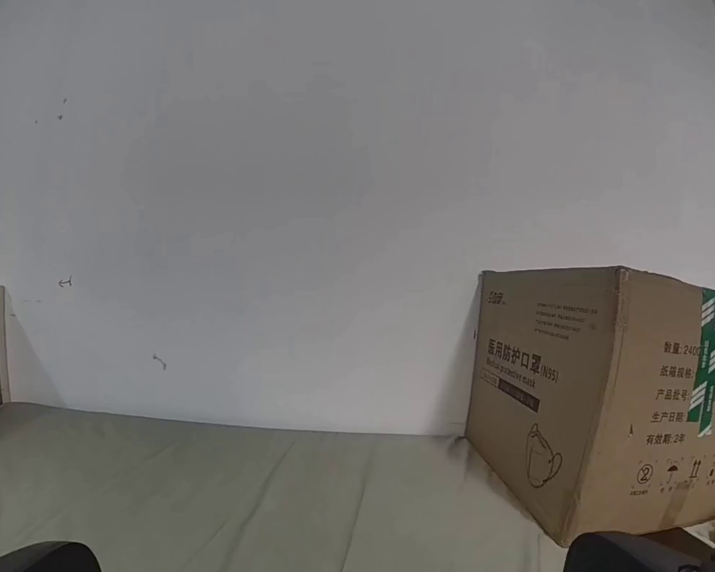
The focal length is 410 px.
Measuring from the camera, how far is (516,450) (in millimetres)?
838

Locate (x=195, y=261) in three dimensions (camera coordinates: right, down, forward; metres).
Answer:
(-0.453, -0.078, 1.102)

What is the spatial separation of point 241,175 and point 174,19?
0.619m

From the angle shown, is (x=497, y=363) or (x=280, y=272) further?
(x=280, y=272)

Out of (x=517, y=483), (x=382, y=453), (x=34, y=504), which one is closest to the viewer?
(x=34, y=504)

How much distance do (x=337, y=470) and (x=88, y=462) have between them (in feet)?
1.867

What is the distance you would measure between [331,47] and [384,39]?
16.4 centimetres

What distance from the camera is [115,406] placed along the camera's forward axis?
42.14 inches

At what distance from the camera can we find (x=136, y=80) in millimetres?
1077

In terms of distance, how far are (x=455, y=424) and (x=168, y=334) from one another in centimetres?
89.7

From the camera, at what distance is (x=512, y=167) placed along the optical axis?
1185 mm

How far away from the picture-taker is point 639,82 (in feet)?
4.015

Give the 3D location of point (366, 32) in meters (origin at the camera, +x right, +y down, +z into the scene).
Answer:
(0.039, -0.795, 1.145)

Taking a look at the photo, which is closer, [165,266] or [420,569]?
[420,569]

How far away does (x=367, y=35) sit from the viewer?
1.145m

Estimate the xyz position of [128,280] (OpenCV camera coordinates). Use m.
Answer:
(-0.664, -0.032, 1.080)

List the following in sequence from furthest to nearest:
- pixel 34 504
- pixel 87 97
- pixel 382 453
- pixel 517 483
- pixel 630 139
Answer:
pixel 630 139, pixel 87 97, pixel 382 453, pixel 517 483, pixel 34 504

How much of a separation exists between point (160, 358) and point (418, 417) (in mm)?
783

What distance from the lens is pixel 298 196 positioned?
1.130 metres

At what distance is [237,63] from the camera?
43.67 inches

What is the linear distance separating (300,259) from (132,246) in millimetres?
497

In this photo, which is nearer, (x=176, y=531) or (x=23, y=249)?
(x=176, y=531)

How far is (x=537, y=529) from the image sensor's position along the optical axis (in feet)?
2.087
